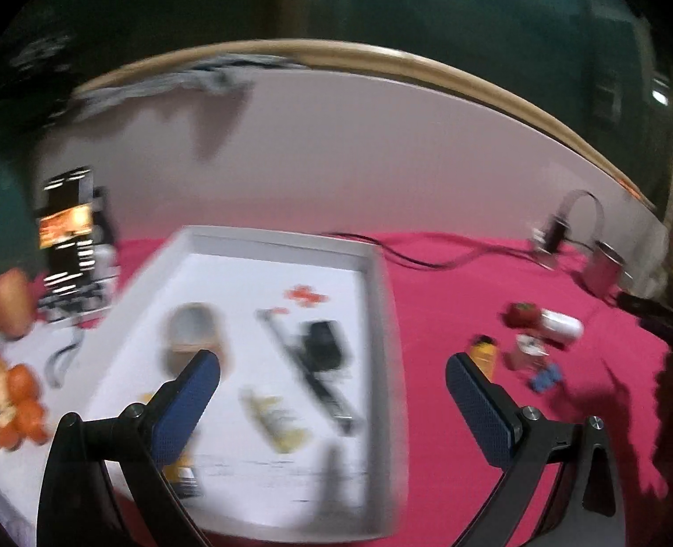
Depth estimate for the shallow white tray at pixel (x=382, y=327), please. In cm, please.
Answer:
23.6
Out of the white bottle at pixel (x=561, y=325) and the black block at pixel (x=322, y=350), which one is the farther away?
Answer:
white bottle
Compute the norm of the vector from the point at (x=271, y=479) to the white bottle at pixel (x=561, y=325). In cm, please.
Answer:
34.4
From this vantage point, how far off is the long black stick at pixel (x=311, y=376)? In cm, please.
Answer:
21.4
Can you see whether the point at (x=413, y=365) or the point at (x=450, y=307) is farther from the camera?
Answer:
point at (x=450, y=307)
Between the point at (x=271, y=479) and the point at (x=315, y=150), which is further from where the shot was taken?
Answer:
point at (x=315, y=150)
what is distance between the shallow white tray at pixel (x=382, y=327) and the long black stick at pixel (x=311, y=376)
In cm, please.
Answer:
7.5
